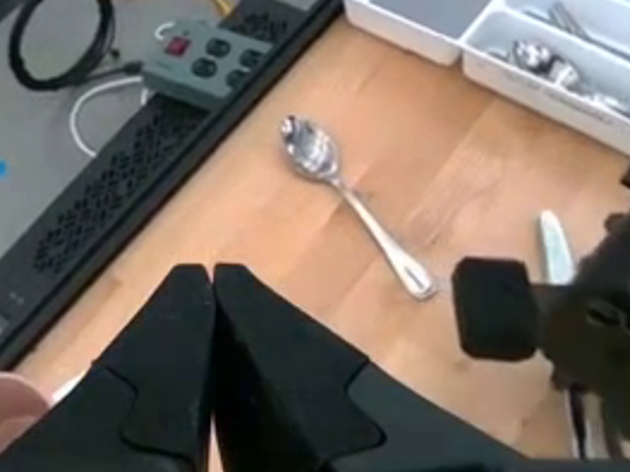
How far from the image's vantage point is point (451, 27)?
720mm

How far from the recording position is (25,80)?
161.1cm

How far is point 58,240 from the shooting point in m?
0.923

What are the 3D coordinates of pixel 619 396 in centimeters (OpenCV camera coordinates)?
(13.4, 7.1, 39.5)

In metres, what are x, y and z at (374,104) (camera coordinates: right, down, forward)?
(0.049, -0.114, 0.686)

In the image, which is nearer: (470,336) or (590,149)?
(470,336)

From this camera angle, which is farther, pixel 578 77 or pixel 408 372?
pixel 578 77

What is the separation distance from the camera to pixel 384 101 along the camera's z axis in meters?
0.686

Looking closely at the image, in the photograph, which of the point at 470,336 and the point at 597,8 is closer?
the point at 470,336

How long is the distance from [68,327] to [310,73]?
309mm

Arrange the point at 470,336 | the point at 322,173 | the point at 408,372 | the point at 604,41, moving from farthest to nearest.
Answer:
1. the point at 604,41
2. the point at 322,173
3. the point at 408,372
4. the point at 470,336

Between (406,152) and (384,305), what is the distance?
138mm

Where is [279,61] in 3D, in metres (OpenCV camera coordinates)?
(-0.033, -0.156, 0.693)

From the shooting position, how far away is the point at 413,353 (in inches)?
22.82

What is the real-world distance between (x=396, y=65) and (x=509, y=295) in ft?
0.905

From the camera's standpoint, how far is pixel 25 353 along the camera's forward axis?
1.834 feet

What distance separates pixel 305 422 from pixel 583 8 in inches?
27.47

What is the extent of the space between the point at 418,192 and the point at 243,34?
1.635 ft

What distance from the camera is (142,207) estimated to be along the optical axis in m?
0.615

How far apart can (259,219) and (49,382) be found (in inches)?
8.11

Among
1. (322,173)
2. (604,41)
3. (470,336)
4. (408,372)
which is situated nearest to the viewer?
(470,336)

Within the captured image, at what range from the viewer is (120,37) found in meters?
1.834

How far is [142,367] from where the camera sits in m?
0.072
